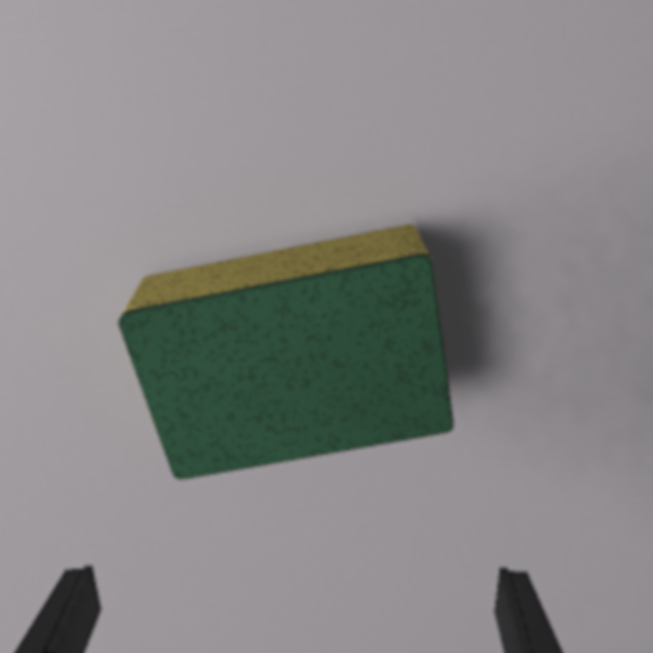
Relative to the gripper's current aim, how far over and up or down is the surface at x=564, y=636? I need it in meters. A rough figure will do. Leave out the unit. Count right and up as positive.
0.12, -0.17
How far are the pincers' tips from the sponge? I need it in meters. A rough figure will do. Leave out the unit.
0.10
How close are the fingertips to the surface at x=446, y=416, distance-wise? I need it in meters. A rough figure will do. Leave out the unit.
0.12
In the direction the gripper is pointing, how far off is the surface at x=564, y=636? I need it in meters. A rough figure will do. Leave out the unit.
0.15
